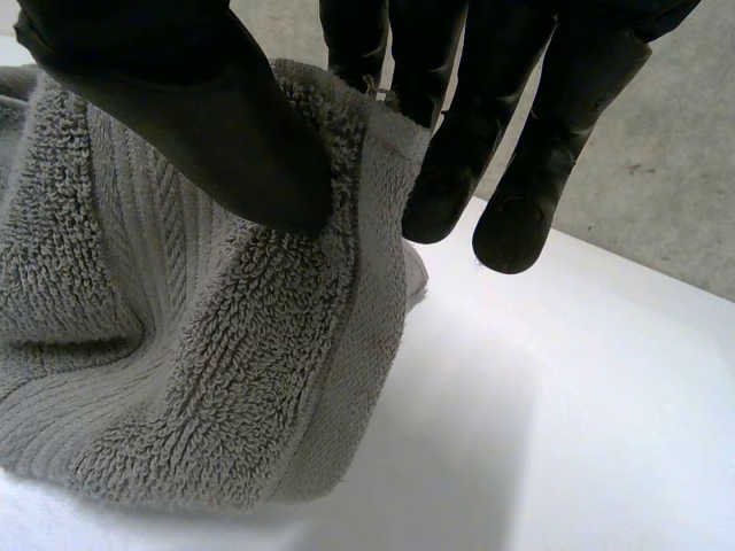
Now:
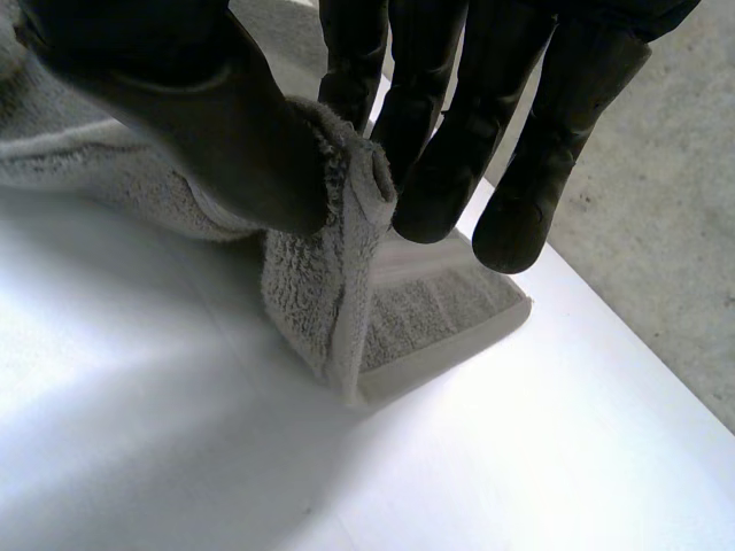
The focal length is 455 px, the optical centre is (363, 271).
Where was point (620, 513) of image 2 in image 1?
[602, 380]
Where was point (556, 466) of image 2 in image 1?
[521, 361]
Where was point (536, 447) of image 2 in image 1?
[495, 351]
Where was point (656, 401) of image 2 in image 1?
[608, 281]
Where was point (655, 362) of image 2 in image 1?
[597, 251]
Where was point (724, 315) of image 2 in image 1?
[634, 183]
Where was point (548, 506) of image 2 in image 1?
[523, 397]
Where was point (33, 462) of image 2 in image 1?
out of view
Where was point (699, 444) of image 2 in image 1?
[663, 302]
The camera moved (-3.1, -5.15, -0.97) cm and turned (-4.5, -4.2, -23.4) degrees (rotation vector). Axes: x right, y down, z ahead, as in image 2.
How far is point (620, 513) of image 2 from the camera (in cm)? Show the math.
Match in image 1: (602, 380)
Lens distortion: small
With the camera's turn undone = (602, 380) rotated by (4.5, 4.2, 23.4) degrees = (581, 440)
Parallax in y = 440 − 513 = -73 px
Pixels from centre = 440 − 271 = 169 px
Depth = (focal length × move down − pixels from centre × move ahead) / parallax = (455 × (-5.15) − 169 × (-0.97)) / (-73) = (-2343.25 − (-163.93)) / (-73) = -2179.32 / (-73) = 29.9 cm
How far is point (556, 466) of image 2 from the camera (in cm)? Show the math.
Match in image 1: (521, 361)
Lens distortion: small
With the camera's turn undone = (521, 361) rotated by (4.5, 4.2, 23.4) degrees = (513, 389)
Parallax in y = 389 − 466 = -77 px
Pixels from centre = 389 − 271 = 118 px
Depth = (focal length × move down − pixels from centre × move ahead) / parallax = (455 × (-5.15) − 118 × (-0.97)) / (-77) = (-2343.25 − (-114.46)) / (-77) = -2228.79 / (-77) = 28.9 cm
